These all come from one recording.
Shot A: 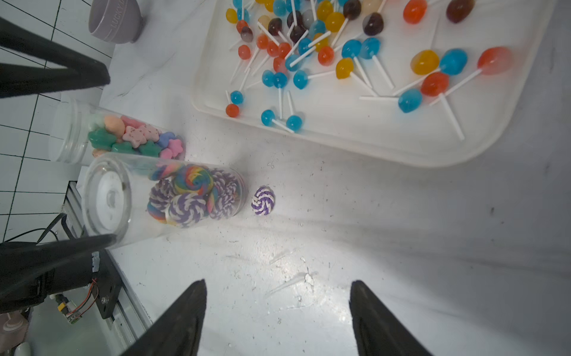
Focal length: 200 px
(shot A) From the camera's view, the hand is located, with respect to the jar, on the right.
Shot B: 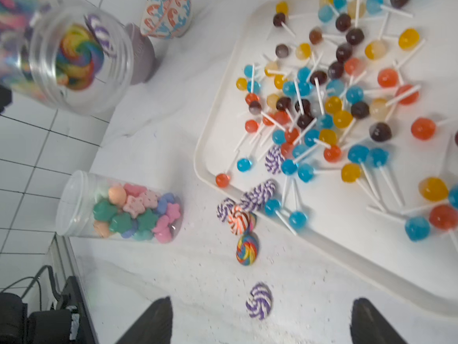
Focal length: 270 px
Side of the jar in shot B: left.
